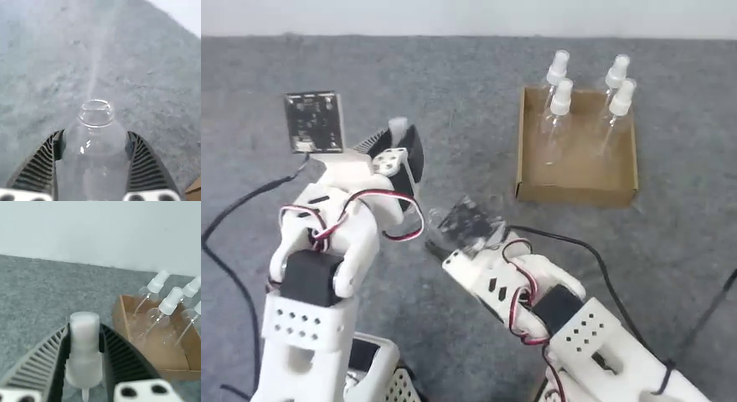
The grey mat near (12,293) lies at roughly 16.2 in from the camera.
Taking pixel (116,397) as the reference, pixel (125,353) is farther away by 1.2 in.
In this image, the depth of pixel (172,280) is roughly 24.0 in.
